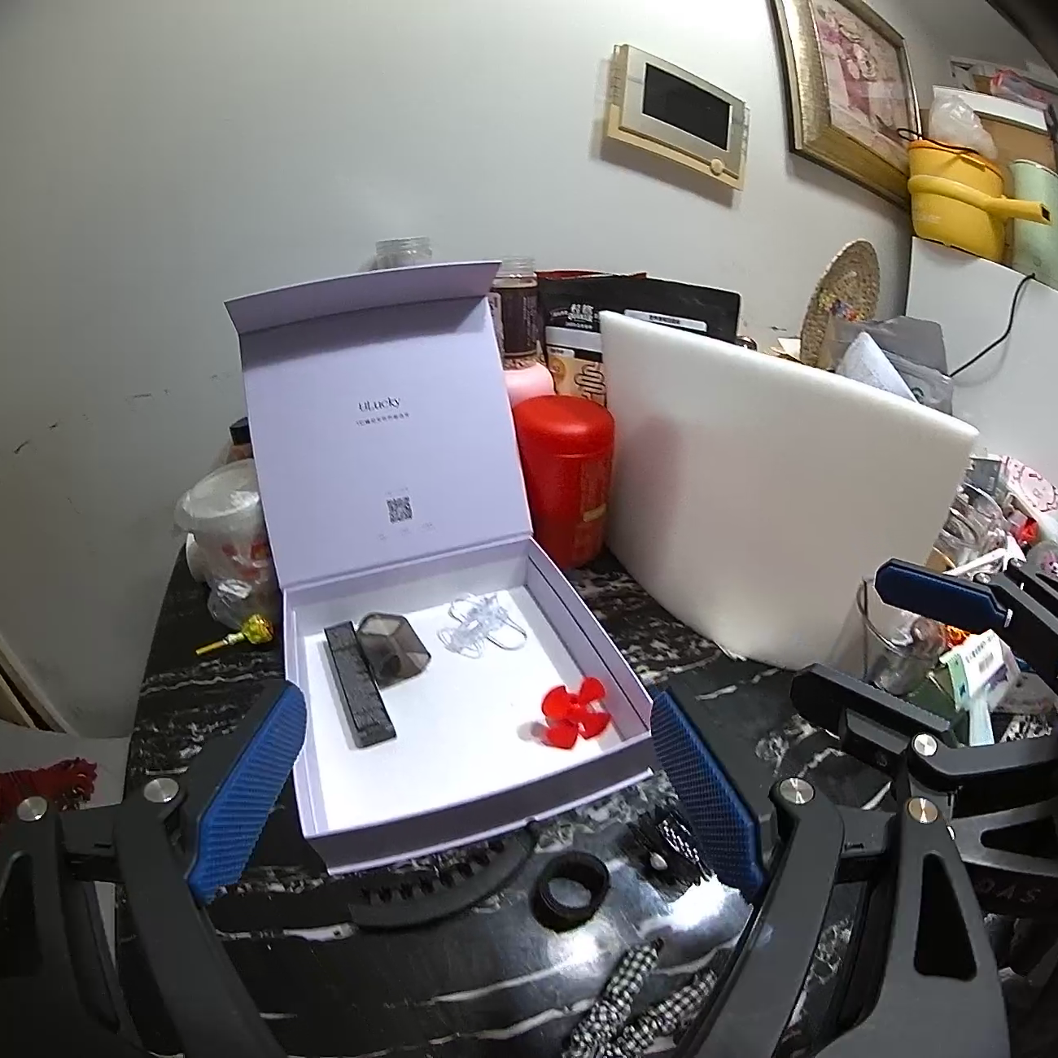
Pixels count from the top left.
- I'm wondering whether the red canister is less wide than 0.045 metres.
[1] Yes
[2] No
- [2] No
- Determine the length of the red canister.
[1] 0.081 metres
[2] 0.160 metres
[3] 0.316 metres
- [2] 0.160 metres
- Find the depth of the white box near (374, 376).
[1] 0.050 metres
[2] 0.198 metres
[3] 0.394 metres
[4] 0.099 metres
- [3] 0.394 metres
